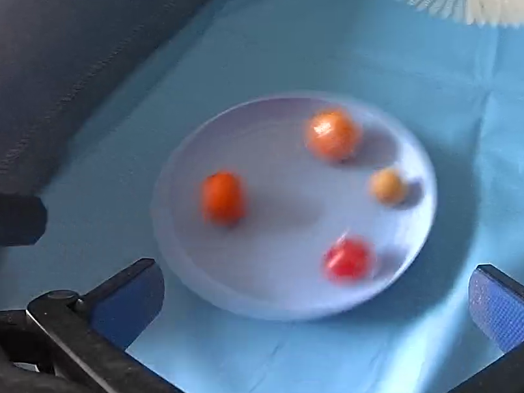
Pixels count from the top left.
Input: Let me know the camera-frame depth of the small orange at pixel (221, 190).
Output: 0.320 m from the camera.
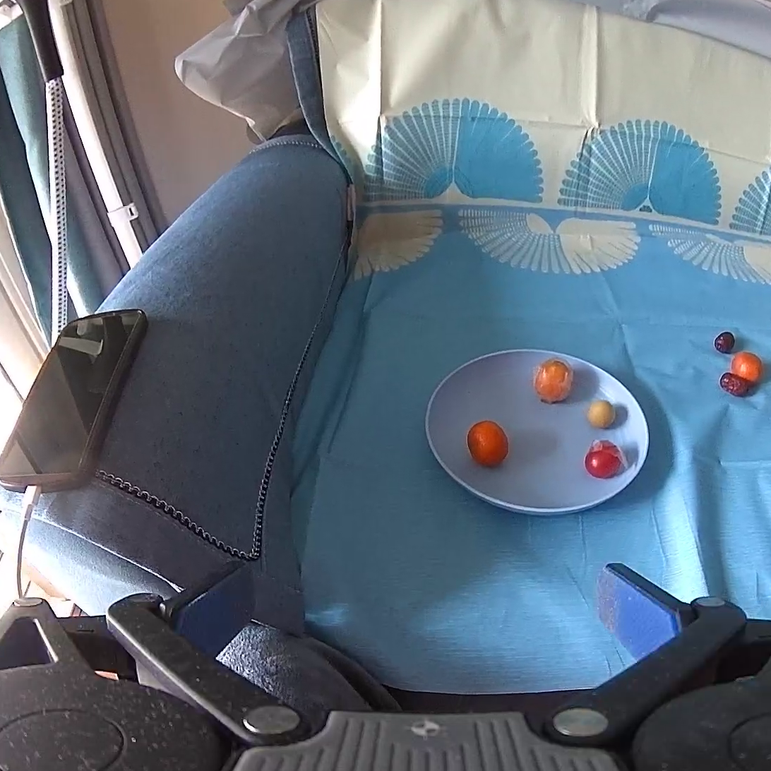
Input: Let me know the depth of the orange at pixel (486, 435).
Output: 0.416 m from the camera.
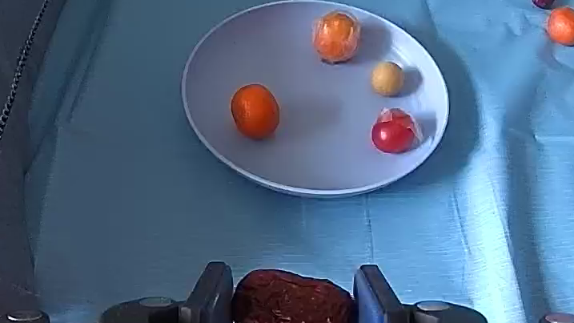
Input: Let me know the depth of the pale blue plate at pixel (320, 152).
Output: 0.407 m from the camera.
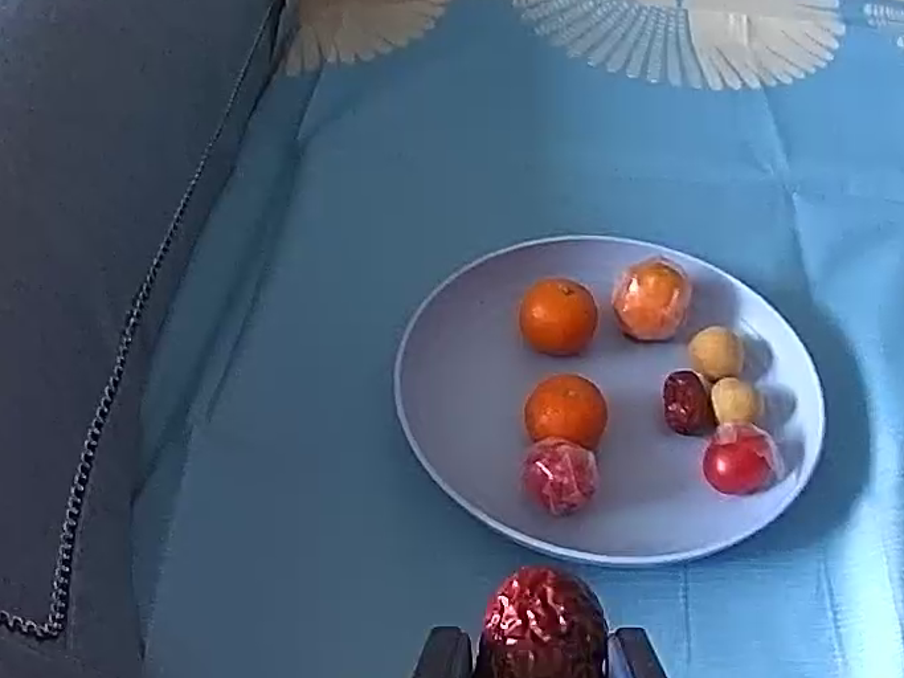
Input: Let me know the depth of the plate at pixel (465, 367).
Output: 0.443 m from the camera.
